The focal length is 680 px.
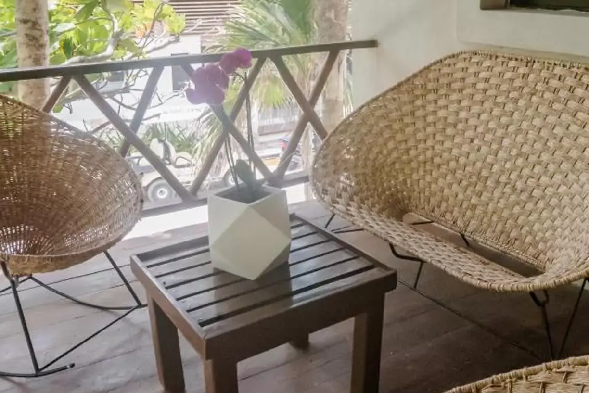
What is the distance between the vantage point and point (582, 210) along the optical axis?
6.40ft

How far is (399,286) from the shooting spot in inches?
100

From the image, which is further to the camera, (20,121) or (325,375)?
(20,121)

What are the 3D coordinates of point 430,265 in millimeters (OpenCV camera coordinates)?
(519, 253, 2581)

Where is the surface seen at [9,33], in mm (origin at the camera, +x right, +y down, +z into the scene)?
(-1770, -1039, 4388)

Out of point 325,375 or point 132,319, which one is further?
point 132,319

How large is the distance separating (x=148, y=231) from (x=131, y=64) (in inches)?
121

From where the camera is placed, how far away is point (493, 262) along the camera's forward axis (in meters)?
2.08

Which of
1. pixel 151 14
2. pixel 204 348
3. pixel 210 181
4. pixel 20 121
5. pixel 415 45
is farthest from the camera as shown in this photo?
pixel 210 181

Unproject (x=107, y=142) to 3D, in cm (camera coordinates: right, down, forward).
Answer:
(-66, -20, 252)

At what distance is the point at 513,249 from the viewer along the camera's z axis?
2196mm

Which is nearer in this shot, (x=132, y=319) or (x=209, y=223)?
(x=209, y=223)

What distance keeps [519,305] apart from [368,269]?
82 cm

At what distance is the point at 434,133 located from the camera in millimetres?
2481

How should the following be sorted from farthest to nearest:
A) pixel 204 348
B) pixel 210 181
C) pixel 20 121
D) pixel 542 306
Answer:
pixel 210 181, pixel 20 121, pixel 542 306, pixel 204 348

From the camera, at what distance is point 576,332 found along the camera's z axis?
2174mm

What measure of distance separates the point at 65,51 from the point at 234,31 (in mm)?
1140

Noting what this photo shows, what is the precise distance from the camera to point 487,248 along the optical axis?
2646 millimetres

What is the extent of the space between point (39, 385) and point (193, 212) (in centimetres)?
372

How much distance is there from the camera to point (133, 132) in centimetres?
313

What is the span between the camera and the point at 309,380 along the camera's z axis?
2020 mm

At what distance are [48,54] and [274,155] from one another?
5456mm

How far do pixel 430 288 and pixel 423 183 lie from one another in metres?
0.38
